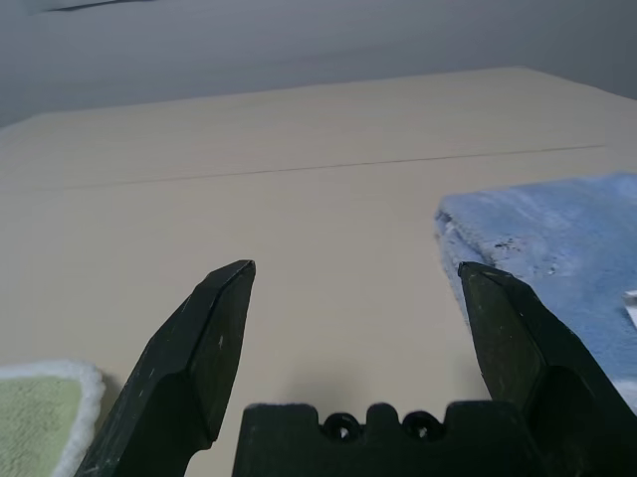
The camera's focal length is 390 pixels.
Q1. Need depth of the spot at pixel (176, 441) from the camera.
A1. 3.2 inches

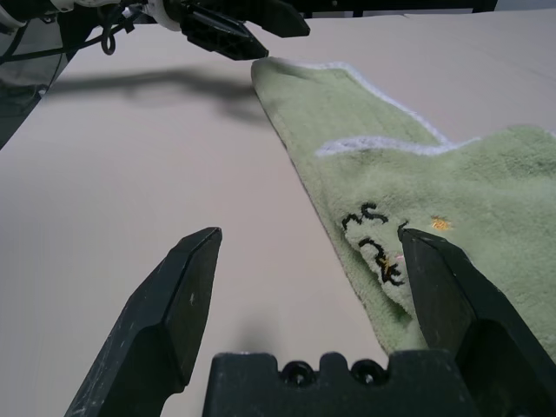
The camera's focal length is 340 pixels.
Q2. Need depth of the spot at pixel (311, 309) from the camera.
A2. 6.4 inches

